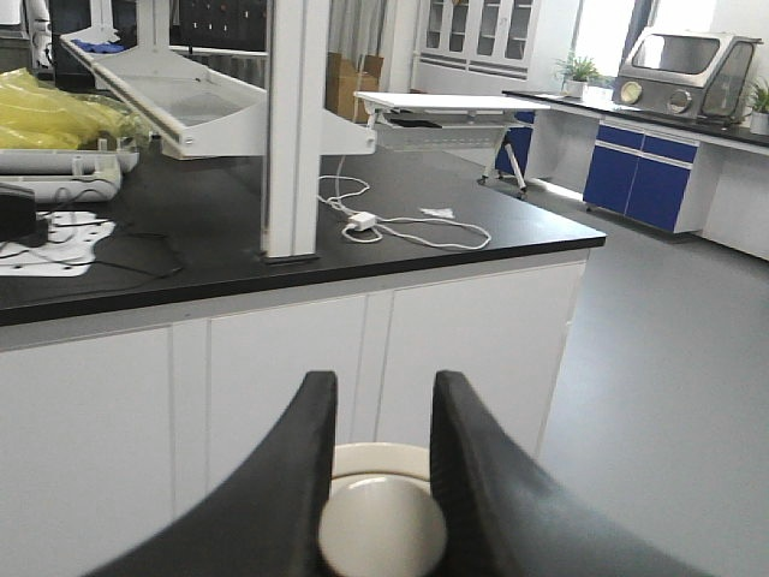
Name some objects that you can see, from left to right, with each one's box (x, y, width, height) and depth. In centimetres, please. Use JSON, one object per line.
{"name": "white plastic part", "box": [318, 476, 129, 101], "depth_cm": 8.8}
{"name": "white plastic part", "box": [332, 442, 97, 40], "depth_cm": 13.5}
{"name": "white plastic part", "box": [348, 212, 28, 19], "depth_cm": 118.7}

